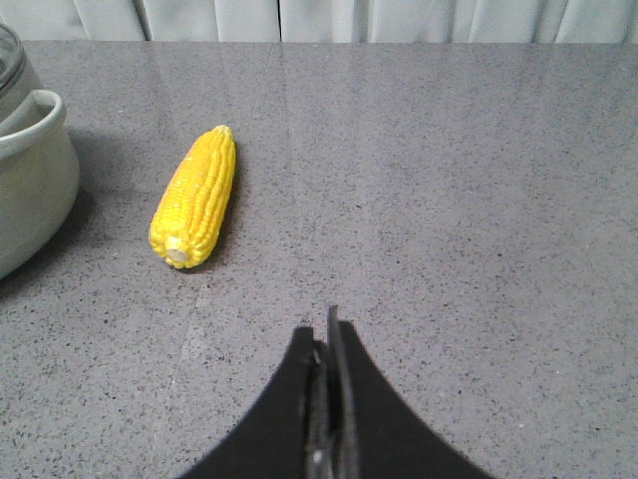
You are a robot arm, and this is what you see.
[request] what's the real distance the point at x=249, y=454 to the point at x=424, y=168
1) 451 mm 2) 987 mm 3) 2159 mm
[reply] 1
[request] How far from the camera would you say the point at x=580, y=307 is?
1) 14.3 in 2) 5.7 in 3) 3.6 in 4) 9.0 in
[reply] 1
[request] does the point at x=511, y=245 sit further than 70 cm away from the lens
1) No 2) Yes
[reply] 1
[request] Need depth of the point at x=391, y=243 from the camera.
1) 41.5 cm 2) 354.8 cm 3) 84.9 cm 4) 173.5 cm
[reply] 1
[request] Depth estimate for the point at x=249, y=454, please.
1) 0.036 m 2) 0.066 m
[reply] 2
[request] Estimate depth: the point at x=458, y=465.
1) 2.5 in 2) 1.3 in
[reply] 1
